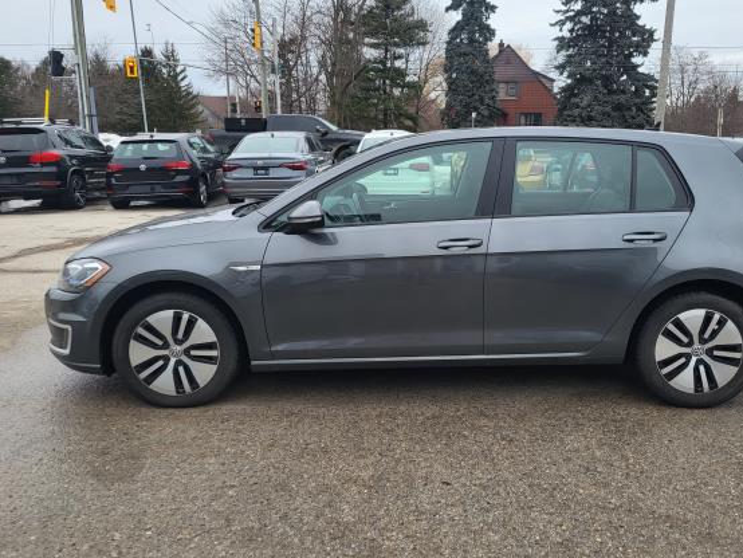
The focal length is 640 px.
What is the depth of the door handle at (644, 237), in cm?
317.7
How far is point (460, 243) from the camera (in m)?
3.153
